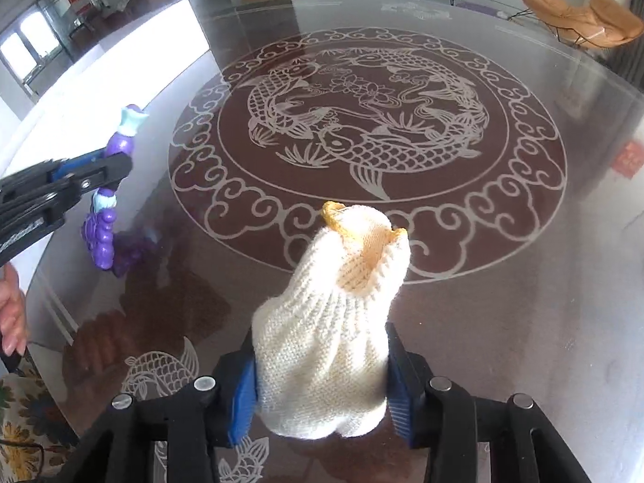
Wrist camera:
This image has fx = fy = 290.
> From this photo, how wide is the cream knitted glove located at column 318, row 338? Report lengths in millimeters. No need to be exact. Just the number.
49
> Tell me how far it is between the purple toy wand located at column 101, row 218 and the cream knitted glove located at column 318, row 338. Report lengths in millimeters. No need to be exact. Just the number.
187
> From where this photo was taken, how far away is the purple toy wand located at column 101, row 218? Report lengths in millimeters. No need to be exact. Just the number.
168
